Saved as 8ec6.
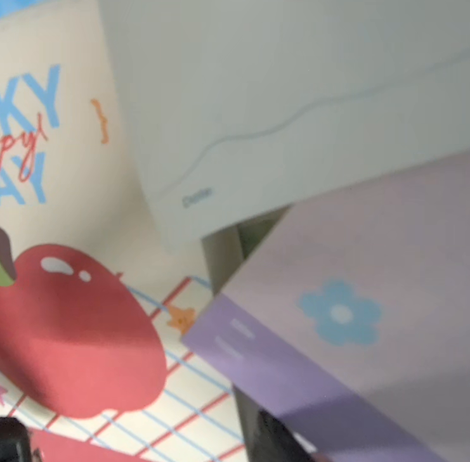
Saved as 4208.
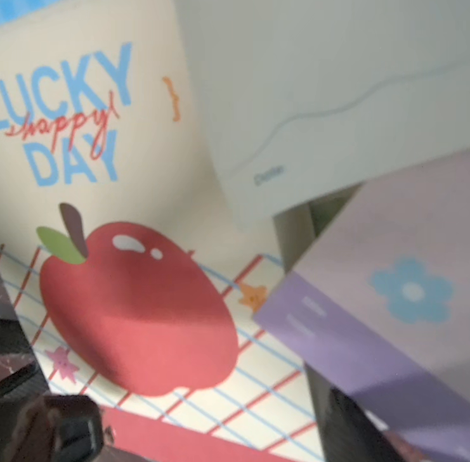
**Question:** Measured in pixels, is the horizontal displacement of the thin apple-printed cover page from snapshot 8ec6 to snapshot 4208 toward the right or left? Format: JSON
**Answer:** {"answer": "right"}

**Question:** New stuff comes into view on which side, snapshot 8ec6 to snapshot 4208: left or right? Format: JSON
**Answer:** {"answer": "left"}

